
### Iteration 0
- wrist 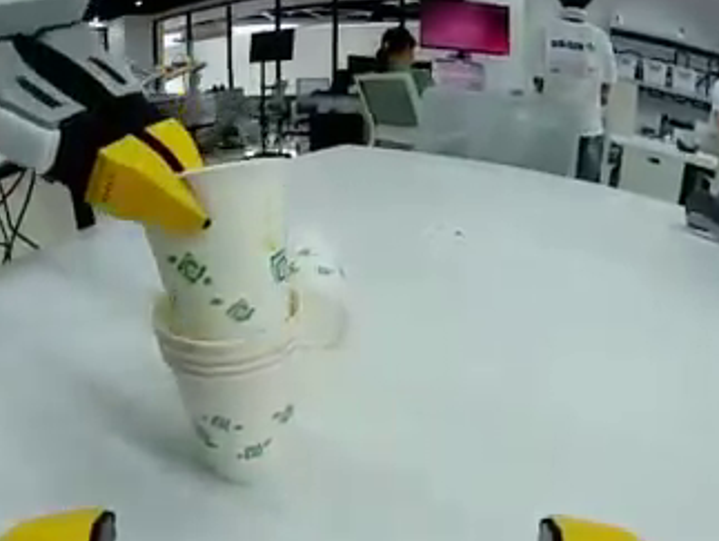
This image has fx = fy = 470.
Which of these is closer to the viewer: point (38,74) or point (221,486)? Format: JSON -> {"estimate": "point (38,74)"}
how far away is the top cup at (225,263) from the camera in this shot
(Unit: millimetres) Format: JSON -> {"estimate_mm": 178}

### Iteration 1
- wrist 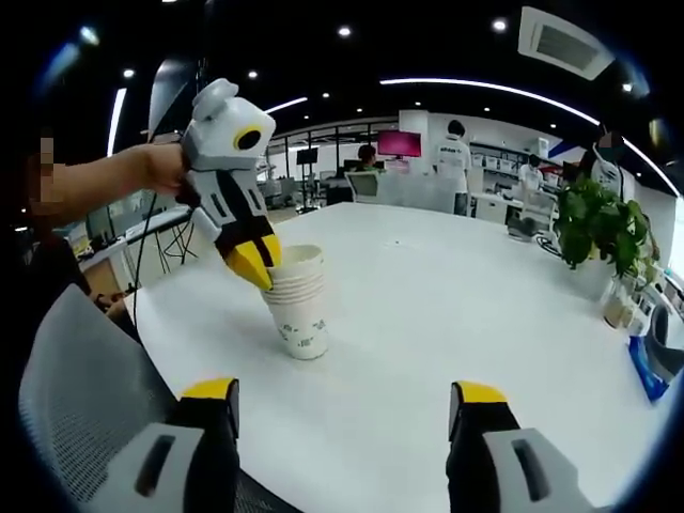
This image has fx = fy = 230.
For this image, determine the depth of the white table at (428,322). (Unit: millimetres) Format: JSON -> {"estimate_mm": 272}
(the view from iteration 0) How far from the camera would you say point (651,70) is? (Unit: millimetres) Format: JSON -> {"estimate_mm": 3798}

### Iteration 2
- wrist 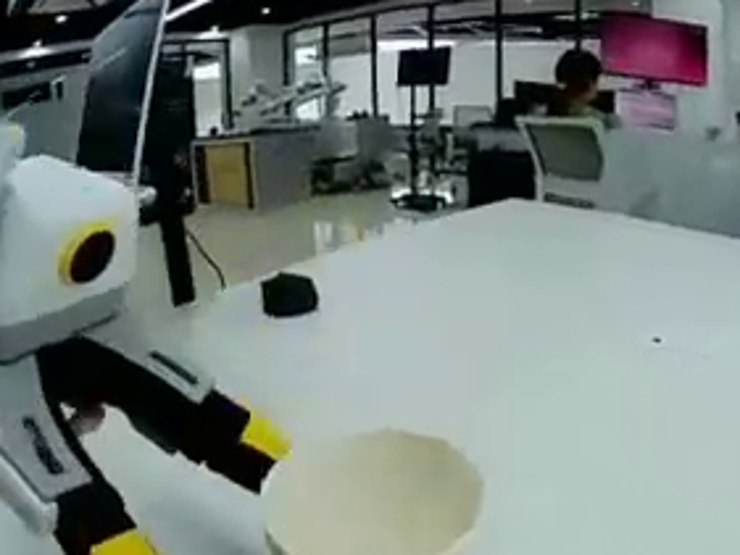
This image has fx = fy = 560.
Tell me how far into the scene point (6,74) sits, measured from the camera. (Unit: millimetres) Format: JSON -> {"estimate_mm": 5122}
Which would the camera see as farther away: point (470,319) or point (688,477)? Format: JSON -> {"estimate": "point (470,319)"}
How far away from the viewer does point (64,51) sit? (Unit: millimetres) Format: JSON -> {"estimate_mm": 5297}
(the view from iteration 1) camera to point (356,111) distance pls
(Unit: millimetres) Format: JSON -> {"estimate_mm": 4203}
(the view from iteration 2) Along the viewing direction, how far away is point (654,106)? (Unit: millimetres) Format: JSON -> {"estimate_mm": 3124}
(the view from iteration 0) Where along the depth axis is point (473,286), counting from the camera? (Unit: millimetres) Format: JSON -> {"estimate_mm": 404}
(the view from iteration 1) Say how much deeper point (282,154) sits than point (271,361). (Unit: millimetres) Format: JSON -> {"estimate_mm": 4494}
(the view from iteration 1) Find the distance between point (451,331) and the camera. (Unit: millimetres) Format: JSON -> {"estimate_mm": 253}
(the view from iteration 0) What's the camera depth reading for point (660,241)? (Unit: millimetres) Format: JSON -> {"estimate_mm": 519}
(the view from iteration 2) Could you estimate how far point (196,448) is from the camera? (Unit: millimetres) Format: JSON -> {"estimate_mm": 229}
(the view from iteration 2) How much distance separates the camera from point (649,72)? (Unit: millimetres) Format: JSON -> {"estimate_mm": 2904}
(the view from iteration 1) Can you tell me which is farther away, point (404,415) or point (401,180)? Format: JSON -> {"estimate": "point (401,180)"}
